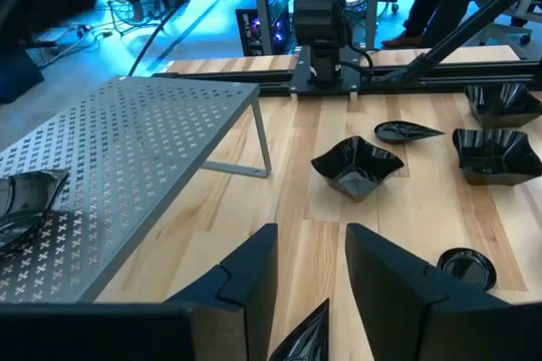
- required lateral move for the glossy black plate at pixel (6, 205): Left.
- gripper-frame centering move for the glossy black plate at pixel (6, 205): Left: 0.21 meters, down: 0.04 meters.
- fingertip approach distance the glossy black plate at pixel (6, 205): 0.12 meters.
